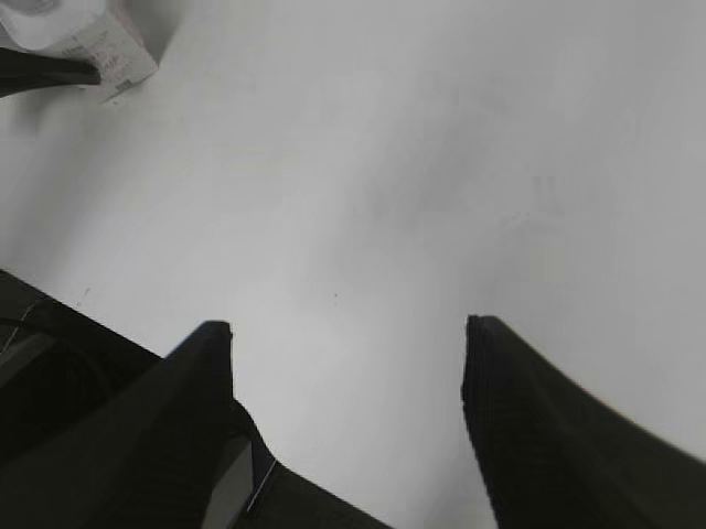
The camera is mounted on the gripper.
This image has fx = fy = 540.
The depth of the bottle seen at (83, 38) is 316 millimeters.
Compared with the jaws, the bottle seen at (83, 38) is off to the left.
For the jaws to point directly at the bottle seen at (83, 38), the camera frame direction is up.
